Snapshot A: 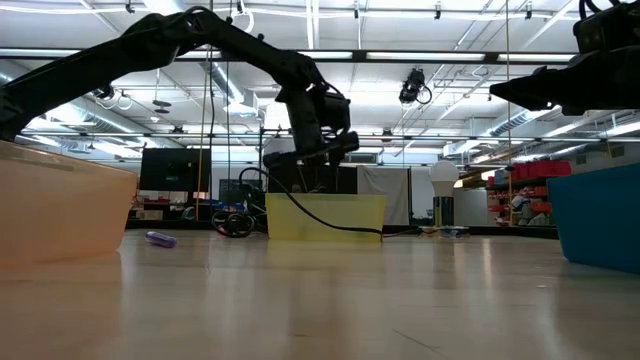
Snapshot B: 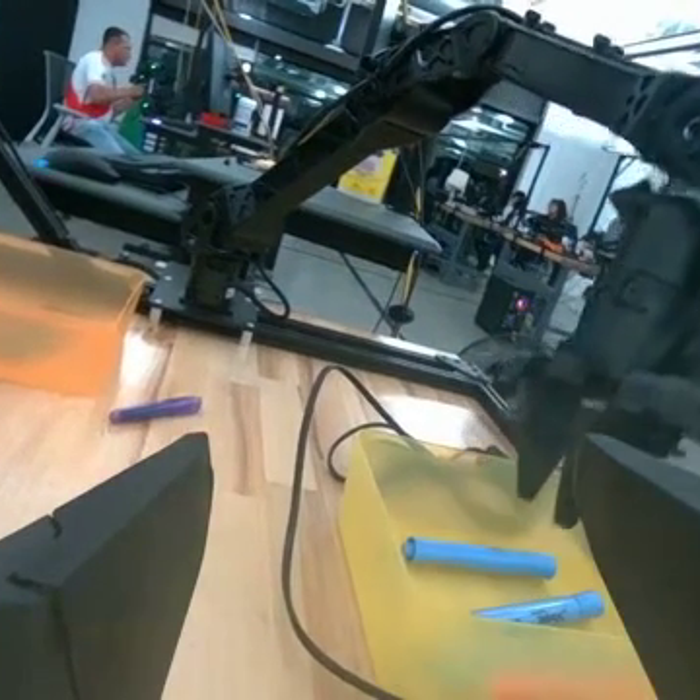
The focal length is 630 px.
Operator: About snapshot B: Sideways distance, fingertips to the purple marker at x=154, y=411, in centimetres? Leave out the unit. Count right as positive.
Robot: -16.0
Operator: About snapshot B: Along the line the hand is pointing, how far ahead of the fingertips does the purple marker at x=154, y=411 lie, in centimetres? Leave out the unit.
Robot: 36.7
